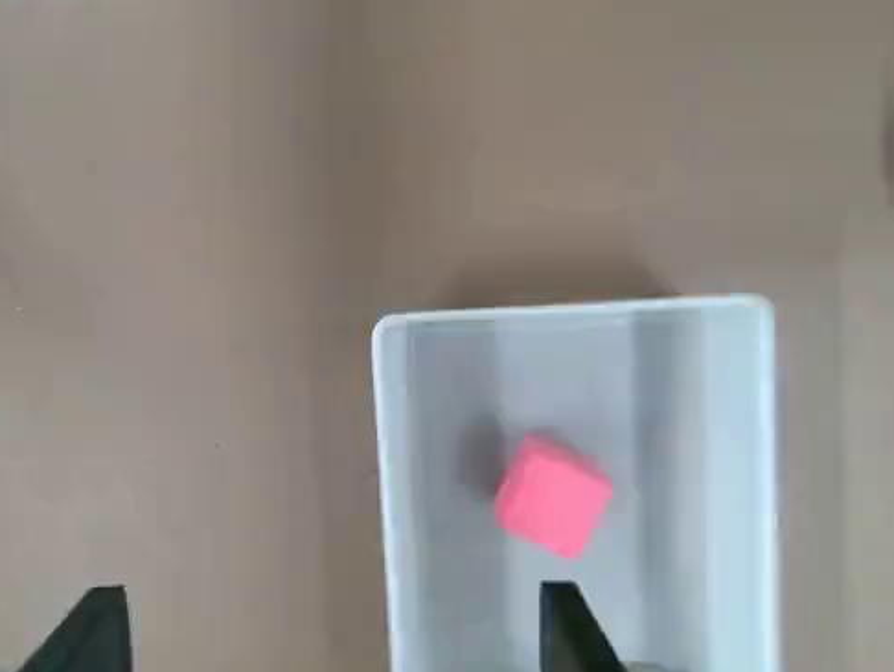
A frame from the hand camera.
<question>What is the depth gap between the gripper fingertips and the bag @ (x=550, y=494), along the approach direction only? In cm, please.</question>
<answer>31.9 cm</answer>
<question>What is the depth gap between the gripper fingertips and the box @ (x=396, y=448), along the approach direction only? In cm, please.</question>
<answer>32.3 cm</answer>
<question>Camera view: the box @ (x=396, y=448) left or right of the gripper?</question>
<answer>right</answer>
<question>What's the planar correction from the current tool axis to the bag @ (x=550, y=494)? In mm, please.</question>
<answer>right: 124 mm and down: 87 mm</answer>
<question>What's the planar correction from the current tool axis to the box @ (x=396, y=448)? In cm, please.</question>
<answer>right: 1.9 cm and down: 5.6 cm</answer>
